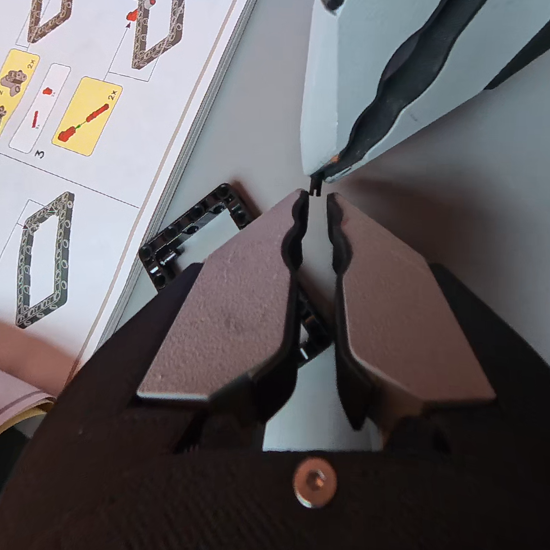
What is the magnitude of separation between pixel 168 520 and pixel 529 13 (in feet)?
0.449

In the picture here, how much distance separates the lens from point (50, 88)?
0.707ft

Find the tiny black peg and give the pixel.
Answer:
[315, 186]

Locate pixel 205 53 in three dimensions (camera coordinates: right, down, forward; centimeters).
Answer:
(-3.5, -11.6, 18.1)

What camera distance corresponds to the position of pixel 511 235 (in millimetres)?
132

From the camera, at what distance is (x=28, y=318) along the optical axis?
20.7 cm

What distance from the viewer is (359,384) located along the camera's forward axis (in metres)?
0.072

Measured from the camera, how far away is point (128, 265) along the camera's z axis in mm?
187

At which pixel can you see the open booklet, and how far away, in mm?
[97,101], 203 mm

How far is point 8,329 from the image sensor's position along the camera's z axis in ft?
0.689

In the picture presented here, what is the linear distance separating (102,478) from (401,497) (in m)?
0.043

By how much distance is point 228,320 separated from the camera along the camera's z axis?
0.083 metres

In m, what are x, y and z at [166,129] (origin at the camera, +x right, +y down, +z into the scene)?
(-0.053, -0.076, 0.185)

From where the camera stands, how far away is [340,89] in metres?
0.100

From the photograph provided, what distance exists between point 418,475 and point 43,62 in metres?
0.275
